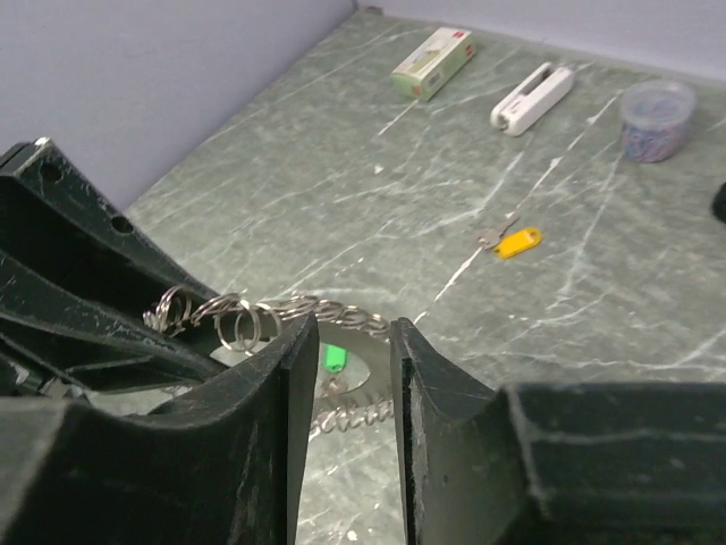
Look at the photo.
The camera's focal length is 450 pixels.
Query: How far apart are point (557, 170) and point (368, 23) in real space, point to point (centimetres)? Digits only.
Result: 48.1
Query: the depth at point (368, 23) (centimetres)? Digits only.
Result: 76.9
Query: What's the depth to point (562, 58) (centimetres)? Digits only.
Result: 56.9
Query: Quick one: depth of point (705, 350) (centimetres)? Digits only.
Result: 34.2
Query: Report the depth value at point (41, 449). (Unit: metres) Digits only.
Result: 0.031
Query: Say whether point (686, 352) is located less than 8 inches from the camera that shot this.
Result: No
